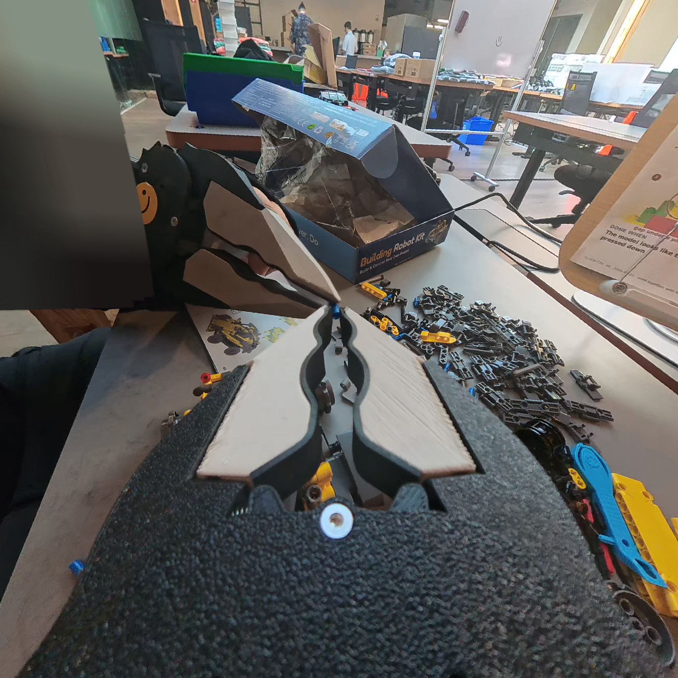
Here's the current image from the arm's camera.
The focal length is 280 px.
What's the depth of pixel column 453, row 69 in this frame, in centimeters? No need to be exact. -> In camera coordinates, pixel column 453, row 69 has a depth of 244 cm.
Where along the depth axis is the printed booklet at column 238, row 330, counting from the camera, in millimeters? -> Along the camera's viewing axis, the printed booklet at column 238, row 330 is 324 mm out.
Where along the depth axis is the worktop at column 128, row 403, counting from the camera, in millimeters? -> The camera is separated from the worktop at column 128, row 403 by 252 mm.
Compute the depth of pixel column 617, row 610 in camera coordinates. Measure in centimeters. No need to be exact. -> The estimated depth of pixel column 617, row 610 from the camera is 4 cm.
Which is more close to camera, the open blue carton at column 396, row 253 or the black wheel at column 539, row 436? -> Comparing how far the open blue carton at column 396, row 253 and the black wheel at column 539, row 436 are from the camera, the nearer is the black wheel.
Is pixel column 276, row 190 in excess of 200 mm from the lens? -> yes
